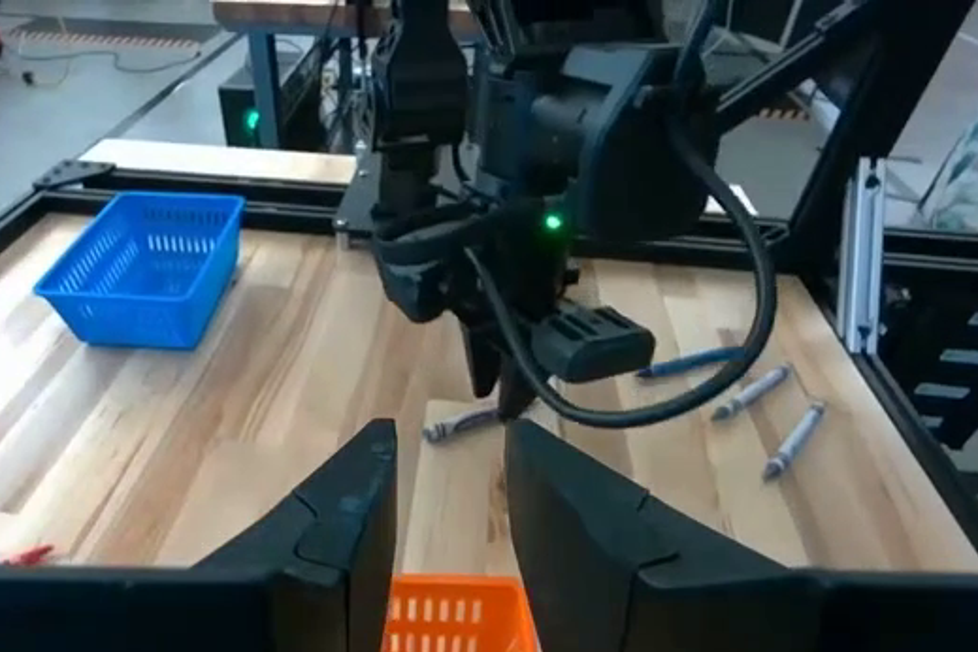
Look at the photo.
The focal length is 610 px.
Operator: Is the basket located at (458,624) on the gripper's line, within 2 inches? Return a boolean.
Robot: False
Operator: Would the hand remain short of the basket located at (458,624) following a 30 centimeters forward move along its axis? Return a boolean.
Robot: False
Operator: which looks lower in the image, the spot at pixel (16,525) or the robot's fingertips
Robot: The spot at pixel (16,525)
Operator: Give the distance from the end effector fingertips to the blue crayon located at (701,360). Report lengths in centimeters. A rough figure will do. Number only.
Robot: 40
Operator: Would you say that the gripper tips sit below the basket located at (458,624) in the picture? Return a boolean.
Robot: False
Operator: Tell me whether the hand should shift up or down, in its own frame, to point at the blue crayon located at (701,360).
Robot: down
